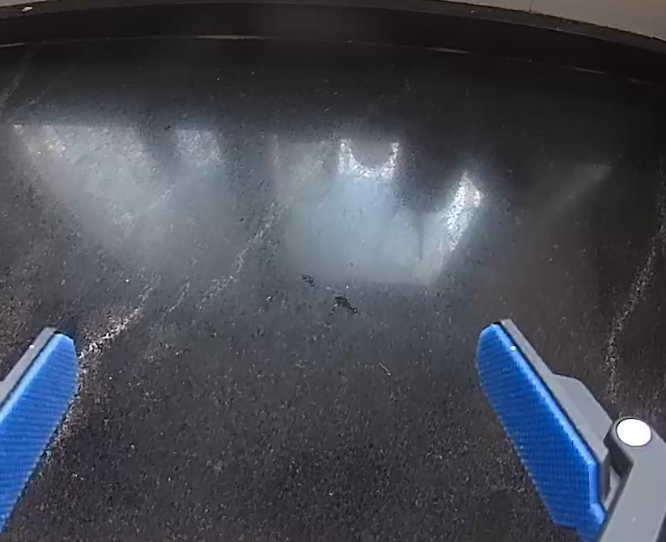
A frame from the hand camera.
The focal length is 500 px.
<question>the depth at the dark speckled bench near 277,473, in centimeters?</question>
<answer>27.4 cm</answer>
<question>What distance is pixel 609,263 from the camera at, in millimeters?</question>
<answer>327 mm</answer>
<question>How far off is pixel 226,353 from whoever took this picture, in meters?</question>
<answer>0.300 m</answer>
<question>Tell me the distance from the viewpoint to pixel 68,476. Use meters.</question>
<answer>0.264 m</answer>
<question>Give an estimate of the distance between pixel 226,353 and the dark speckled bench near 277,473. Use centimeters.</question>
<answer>8.0 cm</answer>
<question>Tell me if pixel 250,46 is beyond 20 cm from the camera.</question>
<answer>yep</answer>
